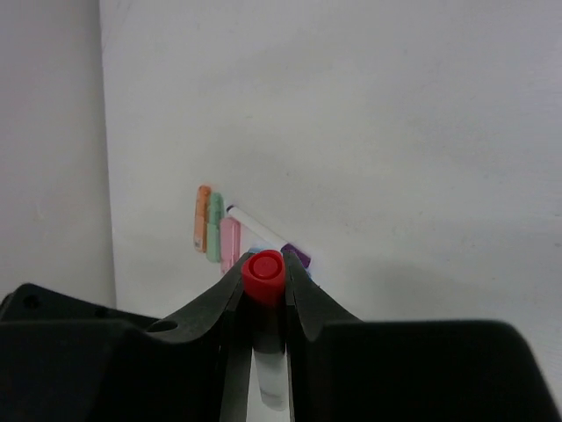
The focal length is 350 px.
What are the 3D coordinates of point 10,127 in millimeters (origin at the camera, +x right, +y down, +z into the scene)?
(-446, -141, 561)

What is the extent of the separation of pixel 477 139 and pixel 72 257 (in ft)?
2.23

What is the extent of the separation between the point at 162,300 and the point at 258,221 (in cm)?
26.7

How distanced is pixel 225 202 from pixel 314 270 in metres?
0.14

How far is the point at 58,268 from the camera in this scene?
62.8cm

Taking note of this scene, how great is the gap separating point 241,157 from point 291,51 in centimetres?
12.2

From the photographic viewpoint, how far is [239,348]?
88 mm

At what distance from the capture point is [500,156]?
0.22 metres

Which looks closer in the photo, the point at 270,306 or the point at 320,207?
the point at 270,306

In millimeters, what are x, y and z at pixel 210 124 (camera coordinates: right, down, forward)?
(-87, -107, 419)

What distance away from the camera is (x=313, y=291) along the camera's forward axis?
97mm

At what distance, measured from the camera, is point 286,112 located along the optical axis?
1.099 feet

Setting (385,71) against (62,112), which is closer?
(385,71)

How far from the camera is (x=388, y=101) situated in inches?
10.40

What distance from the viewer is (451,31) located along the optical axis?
23.0cm

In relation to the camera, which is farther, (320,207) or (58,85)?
(58,85)

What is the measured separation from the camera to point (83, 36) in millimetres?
626
